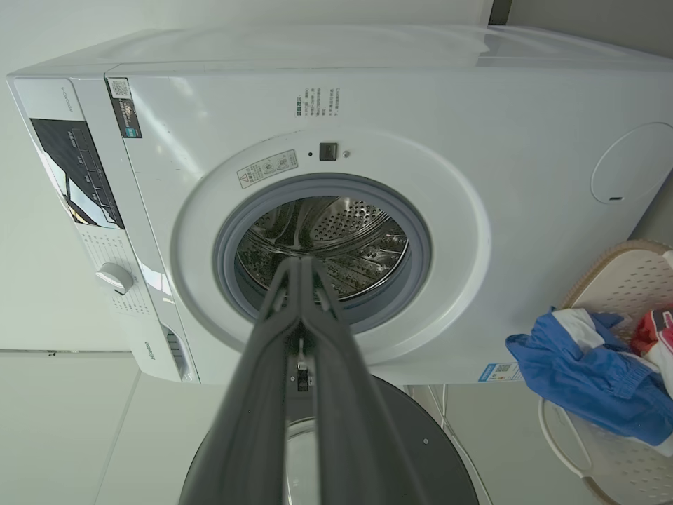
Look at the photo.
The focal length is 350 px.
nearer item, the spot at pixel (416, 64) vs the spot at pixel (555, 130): The spot at pixel (416, 64)
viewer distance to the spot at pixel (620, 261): 0.450 m
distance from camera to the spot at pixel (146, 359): 0.668 m
